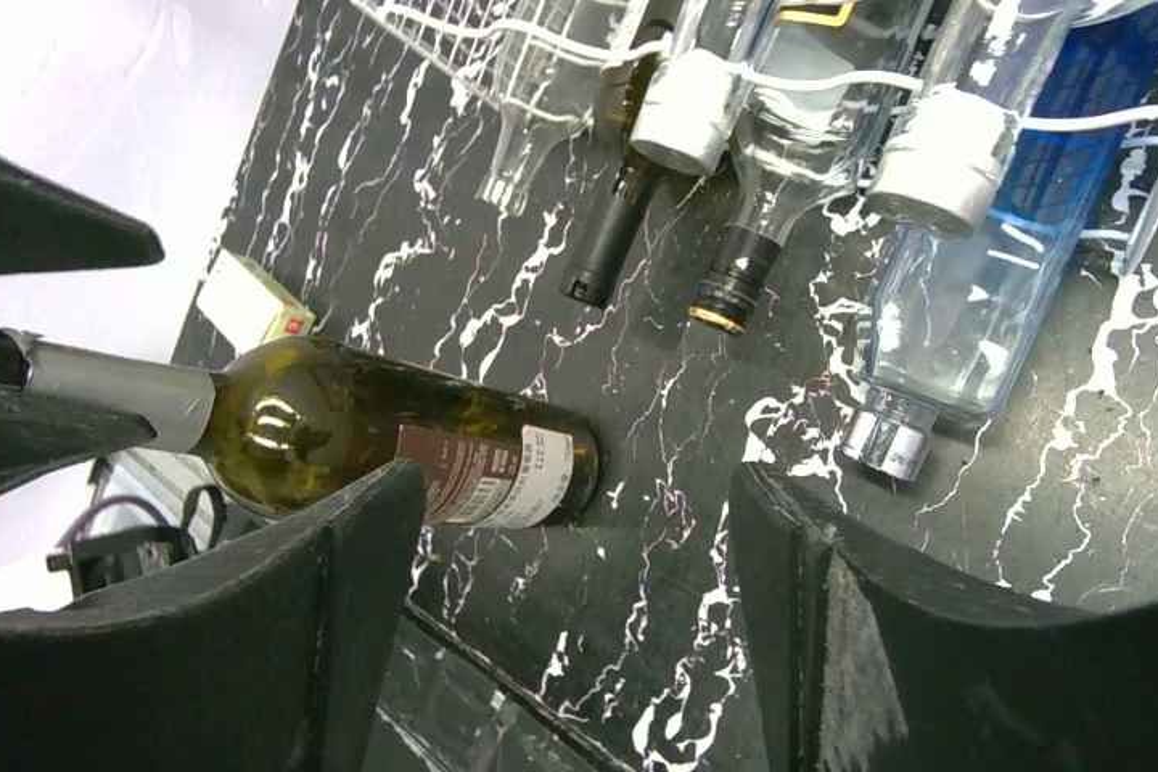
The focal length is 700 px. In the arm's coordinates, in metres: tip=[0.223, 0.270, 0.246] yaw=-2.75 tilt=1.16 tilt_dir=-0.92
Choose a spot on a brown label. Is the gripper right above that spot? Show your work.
Brown label: pixel (468, 465)
Going straight down, the gripper lands at: (837, 513)
Gap right in the image: about -0.129 m
Gap up in the image: about 0.021 m
Image right, in the arm's axes = (cos(yaw), sin(yaw)) = (cos(-2.75), sin(-2.75)) = (-0.924, -0.382)
Image up, in the arm's axes = (-sin(yaw), cos(yaw)) = (0.382, -0.924)
Move = gap right * image right + gap up * image up = -0.129 * (-0.924, -0.382) + 0.021 * (0.382, -0.924) = (0.127, 0.030) m
Target = tip + move = (0.223, 0.270) + (0.127, 0.030) = (0.350, 0.300) m
Distance to move = sqrt(0.127^2 + 0.030^2) = 0.130 m
Lined up (within 0.02 m)? 0.130 >= 0.02, so no
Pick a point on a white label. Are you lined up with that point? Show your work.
White label: pixel (534, 497)
Going straight down, the gripper lands at: (837, 513)
Gap right in the image: about -0.131 m
Gap up in the image: about 0.010 m
Image right, in the arm's axes = (cos(yaw), sin(yaw)) = (cos(-2.75), sin(-2.75)) = (-0.924, -0.382)
Image up, in the arm's axes = (-sin(yaw), cos(yaw)) = (0.382, -0.924)
Move = gap right * image right + gap up * image up = -0.131 * (-0.924, -0.382) + 0.010 * (0.382, -0.924) = (0.125, 0.041) m
Target = tip + move = (0.223, 0.270) + (0.125, 0.041) = (0.348, 0.311) m
Distance to move = sqrt(0.125^2 + 0.041^2) = 0.132 m
Lined up (within 0.02 m)? 0.132 >= 0.02, so no
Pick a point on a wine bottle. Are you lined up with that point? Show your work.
Wine bottle: pixel (312, 410)
Going straight down, the gripper lands at: (837, 513)
Gap right in the image: about -0.136 m
Gap up in the image: about 0.035 m
Image right, in the arm's axes = (cos(yaw), sin(yaw)) = (cos(-2.75), sin(-2.75)) = (-0.924, -0.382)
Image up, in the arm's axes = (-sin(yaw), cos(yaw)) = (0.382, -0.924)
Move = gap right * image right + gap up * image up = -0.136 * (-0.924, -0.382) + 0.035 * (0.382, -0.924) = (0.139, 0.020) m
Target = tip + move = (0.223, 0.270) + (0.139, 0.020) = (0.362, 0.290) m
Distance to move = sqrt(0.139^2 + 0.020^2) = 0.140 m
Lined up (within 0.02 m)? 0.140 >= 0.02, so no
